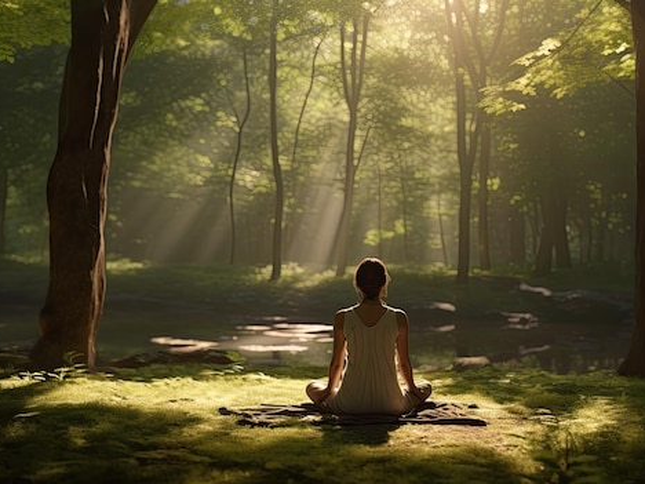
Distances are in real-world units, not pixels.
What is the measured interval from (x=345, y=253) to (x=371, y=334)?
30700mm

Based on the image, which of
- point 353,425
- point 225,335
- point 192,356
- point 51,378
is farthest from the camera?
point 225,335

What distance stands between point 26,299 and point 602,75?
27164 mm

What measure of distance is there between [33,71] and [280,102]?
72.9ft

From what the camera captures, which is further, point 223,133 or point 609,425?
point 223,133

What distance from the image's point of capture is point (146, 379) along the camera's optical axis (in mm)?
10848

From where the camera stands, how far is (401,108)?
48.3 metres

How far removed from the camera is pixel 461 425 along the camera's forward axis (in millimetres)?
7042

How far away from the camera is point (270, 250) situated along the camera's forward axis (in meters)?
64.8

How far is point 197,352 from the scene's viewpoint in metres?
14.6

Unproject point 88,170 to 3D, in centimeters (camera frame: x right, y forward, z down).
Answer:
(-328, 1145, -101)

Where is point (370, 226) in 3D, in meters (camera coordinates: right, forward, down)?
(4.52, 76.25, -1.44)

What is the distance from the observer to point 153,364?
44.8ft

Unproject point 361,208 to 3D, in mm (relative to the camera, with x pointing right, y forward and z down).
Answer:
(3543, 72353, -2977)

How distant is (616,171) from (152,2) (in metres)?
34.3

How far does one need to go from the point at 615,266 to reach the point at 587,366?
19474 millimetres

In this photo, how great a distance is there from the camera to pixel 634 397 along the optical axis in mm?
9064

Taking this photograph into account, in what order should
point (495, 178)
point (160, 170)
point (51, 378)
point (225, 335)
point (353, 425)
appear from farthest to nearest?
1. point (160, 170)
2. point (495, 178)
3. point (225, 335)
4. point (51, 378)
5. point (353, 425)

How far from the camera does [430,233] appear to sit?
79.1 metres

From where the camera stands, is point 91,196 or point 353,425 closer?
point 353,425

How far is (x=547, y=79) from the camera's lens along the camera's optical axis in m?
16.1

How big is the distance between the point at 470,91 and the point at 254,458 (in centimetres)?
4146
